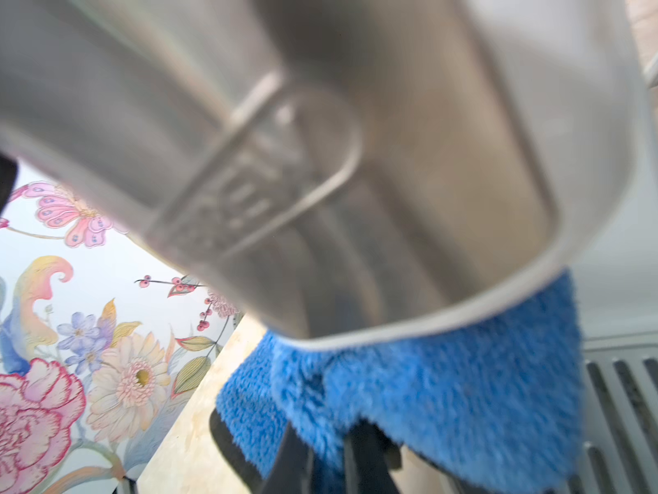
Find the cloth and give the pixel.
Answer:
[452,385]

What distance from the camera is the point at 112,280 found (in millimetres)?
429

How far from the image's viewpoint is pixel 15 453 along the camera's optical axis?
0.36 m

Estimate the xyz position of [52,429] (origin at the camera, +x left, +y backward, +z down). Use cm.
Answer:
(37.5, -37.8, 23.0)

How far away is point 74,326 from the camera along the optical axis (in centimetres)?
39.8

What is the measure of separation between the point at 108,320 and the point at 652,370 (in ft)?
1.85

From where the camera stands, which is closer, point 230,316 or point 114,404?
point 114,404

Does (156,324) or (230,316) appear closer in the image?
(156,324)

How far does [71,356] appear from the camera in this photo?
39.4cm

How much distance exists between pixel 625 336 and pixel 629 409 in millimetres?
30

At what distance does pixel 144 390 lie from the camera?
17.37 inches

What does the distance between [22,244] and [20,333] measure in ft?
0.37

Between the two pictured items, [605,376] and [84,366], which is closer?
[605,376]

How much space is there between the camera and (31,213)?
1.243 ft

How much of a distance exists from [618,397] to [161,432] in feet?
1.82

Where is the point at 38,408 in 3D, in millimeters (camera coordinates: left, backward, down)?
(389, -372, 201)

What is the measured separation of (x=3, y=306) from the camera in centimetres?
35.8

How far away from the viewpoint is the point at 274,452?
78mm
